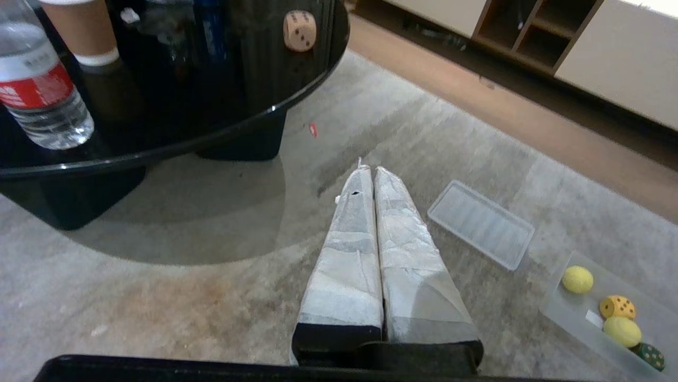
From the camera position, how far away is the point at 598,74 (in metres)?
1.275

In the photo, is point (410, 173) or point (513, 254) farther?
point (410, 173)

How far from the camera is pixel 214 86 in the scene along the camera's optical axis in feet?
1.681

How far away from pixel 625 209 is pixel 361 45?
3.923 feet

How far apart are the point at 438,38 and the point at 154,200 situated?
1.504 meters

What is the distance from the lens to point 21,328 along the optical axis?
663mm

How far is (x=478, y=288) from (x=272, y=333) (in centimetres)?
50.1

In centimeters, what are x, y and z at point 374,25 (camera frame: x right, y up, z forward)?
(17.4, 86.5, 170.8)

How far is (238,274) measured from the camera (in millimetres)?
787

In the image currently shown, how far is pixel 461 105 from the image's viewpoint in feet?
4.446

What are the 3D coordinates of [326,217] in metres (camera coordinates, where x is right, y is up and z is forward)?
(-0.036, -0.052, 0.910)

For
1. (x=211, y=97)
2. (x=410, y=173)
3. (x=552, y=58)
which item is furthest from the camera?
(x=552, y=58)

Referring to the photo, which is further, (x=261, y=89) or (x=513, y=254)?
(x=513, y=254)

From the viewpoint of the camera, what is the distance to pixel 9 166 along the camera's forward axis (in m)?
0.371

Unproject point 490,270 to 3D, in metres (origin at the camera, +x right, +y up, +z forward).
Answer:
(0.388, -0.184, 0.876)

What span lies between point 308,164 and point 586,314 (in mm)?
822

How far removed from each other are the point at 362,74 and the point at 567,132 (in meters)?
0.837

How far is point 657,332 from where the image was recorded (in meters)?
0.803

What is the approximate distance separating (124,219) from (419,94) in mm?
1100

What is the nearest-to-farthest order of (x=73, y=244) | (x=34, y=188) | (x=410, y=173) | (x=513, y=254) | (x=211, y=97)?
(x=211, y=97), (x=34, y=188), (x=73, y=244), (x=513, y=254), (x=410, y=173)

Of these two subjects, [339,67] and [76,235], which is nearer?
[76,235]

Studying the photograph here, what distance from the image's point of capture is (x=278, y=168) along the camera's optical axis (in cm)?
100.8

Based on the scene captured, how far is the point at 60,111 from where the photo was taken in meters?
0.364
